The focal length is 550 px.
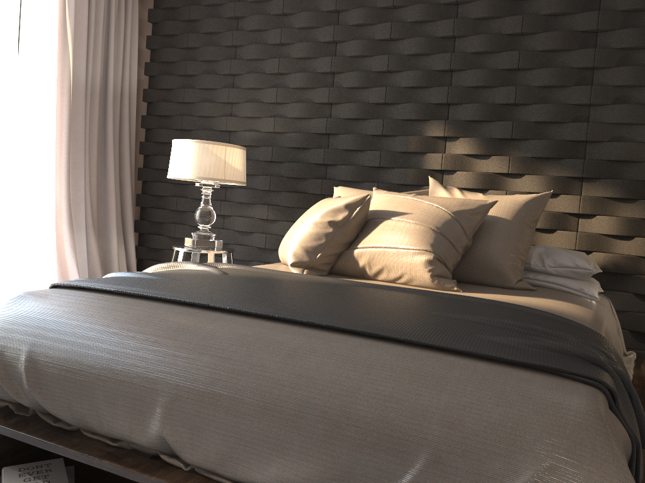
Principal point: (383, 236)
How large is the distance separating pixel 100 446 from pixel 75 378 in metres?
0.18

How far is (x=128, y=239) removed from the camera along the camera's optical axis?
4.16 meters

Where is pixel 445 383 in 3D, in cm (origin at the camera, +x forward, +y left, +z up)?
(120, -13, -32)

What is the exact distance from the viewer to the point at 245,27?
387 centimetres

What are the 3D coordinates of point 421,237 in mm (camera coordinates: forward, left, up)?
(2296, -158, -6)

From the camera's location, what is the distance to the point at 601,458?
1038mm

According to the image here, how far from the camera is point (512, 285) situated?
244 centimetres

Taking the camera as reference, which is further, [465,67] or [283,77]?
[283,77]

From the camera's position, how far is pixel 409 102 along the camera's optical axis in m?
3.42

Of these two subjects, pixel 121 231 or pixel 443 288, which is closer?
pixel 443 288

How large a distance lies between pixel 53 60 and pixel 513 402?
3611mm

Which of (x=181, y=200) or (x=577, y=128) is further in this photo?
(x=181, y=200)

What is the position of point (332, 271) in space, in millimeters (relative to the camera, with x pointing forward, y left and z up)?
(2463, 228, -158)

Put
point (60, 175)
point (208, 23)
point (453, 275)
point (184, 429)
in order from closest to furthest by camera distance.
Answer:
point (184, 429), point (453, 275), point (60, 175), point (208, 23)

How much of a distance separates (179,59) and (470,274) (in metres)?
2.88

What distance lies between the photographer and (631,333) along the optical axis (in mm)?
2950

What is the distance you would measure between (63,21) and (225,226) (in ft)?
5.41

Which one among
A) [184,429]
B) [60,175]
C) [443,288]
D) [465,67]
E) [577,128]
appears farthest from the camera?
[60,175]

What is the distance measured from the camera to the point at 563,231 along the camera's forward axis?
3065mm

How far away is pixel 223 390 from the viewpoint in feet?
4.20

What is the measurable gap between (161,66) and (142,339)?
130 inches

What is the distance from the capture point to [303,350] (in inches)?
52.6

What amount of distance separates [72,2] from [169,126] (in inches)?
38.6
